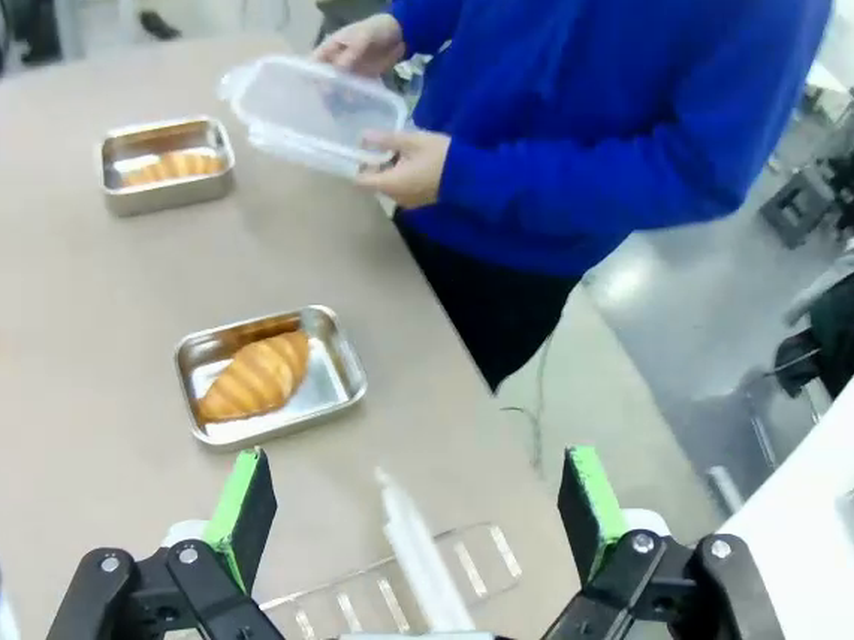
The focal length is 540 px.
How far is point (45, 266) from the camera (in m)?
0.615
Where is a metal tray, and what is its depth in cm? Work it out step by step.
Position in the image: (335, 385)
Endpoints: (185, 398), (356, 355)
Size in pixels = √((356 − 185)² + (398 − 355)²) = 176 px
Real size ≈ 19.3 cm
Distance = focal length × real size ÷ size in pixels = 540 × 19.3 ÷ 176 = 59.2 cm
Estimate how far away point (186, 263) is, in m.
0.660
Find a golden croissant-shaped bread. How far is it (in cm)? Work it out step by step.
Position in the image: (265, 371)
Endpoints: (207, 391), (305, 365)
Size in pixels = √((305 − 207)² + (391 − 365)²) = 101 px
Real size ≈ 11.0 cm
Distance = focal length × real size ÷ size in pixels = 540 × 11.0 ÷ 101 = 58.8 cm
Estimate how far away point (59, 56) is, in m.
1.982
